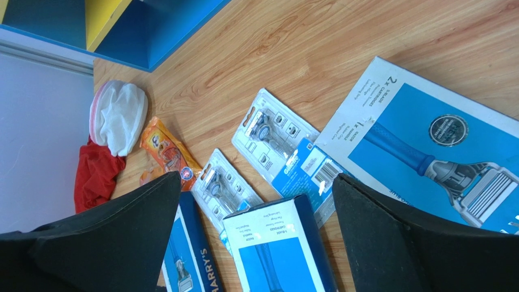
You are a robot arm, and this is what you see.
To separate the orange snack packet located at 161,144 from the gripper, is it good advice to move the orange snack packet located at 161,144 toward the camera image's left?
A) yes
B) no
A
To push the orange snack packet located at 161,144 away from the gripper, which side of it should your hand go on, right or left, as seen from the camera?
A) right
B) left
A
